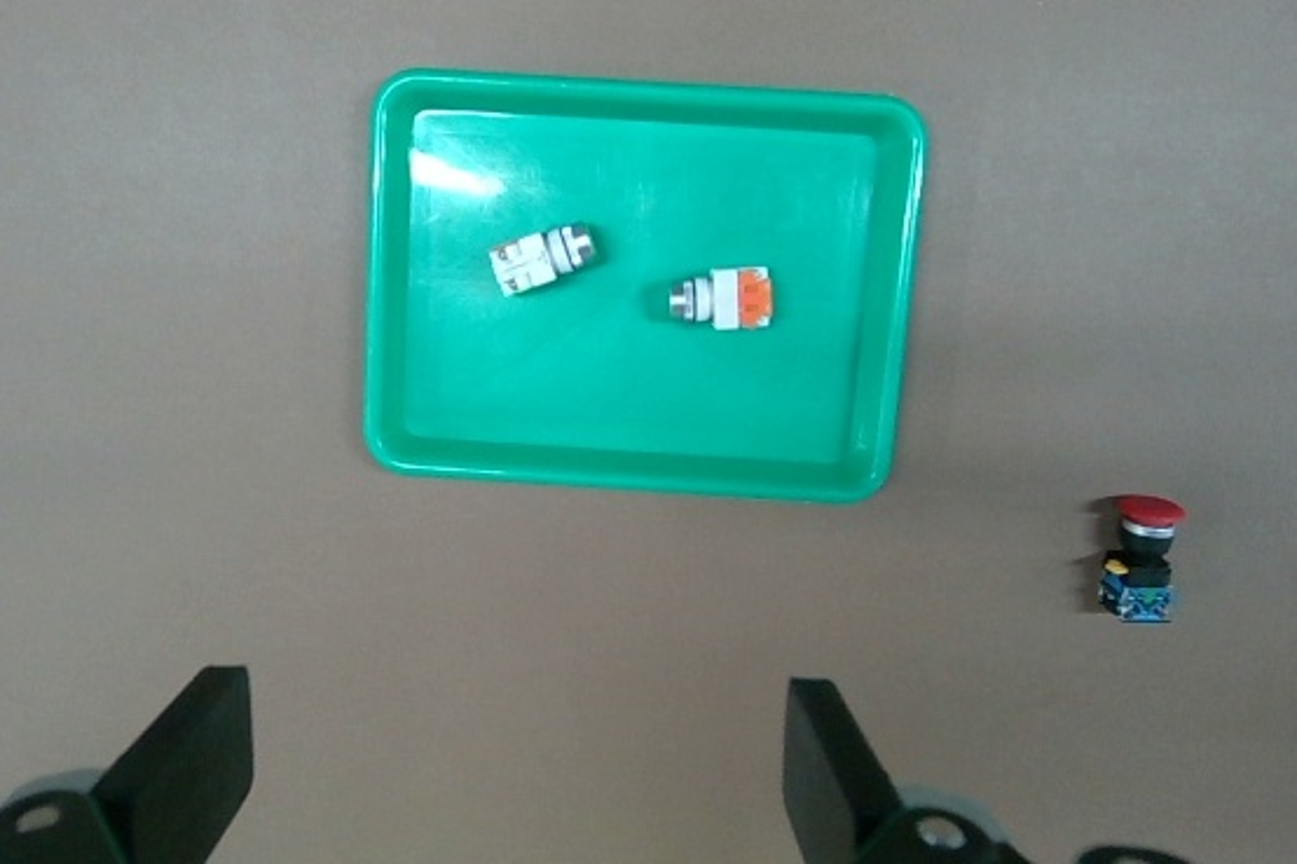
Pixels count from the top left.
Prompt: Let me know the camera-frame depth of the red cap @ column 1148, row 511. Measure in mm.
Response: Maybe 578 millimetres.

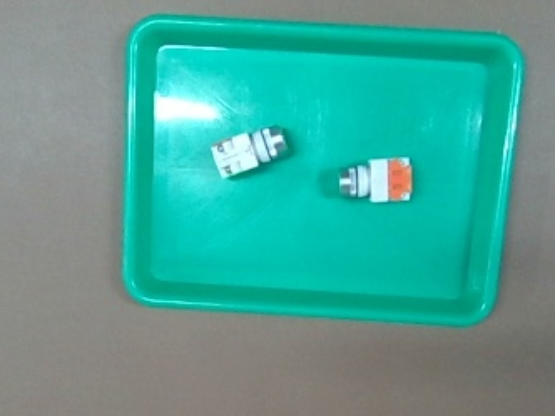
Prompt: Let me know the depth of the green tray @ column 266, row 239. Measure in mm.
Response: Maybe 600 millimetres.

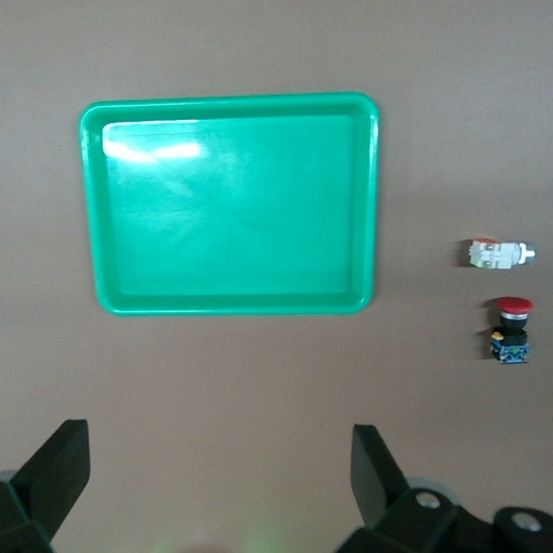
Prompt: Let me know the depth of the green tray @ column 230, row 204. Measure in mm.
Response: Maybe 539 millimetres.

